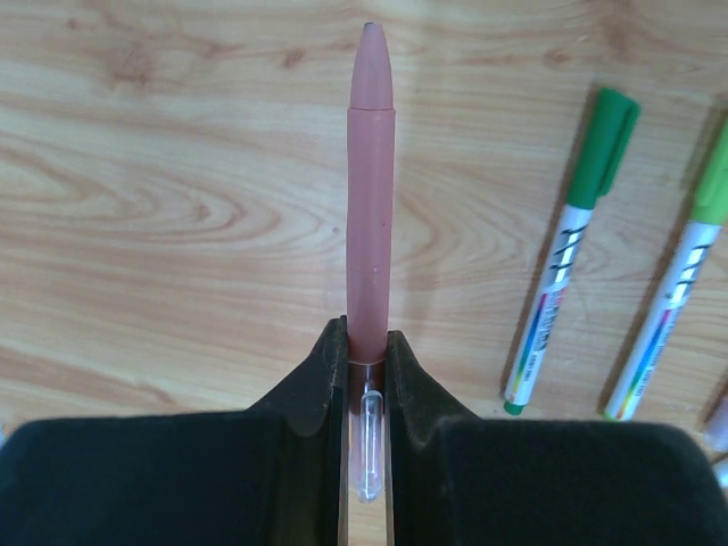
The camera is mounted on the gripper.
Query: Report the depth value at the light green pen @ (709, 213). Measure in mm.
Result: 159mm
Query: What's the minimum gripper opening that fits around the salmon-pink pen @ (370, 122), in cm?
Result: 1.0cm
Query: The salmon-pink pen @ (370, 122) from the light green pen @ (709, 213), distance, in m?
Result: 0.139m
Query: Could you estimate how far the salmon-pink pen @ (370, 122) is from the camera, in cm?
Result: 9.3cm
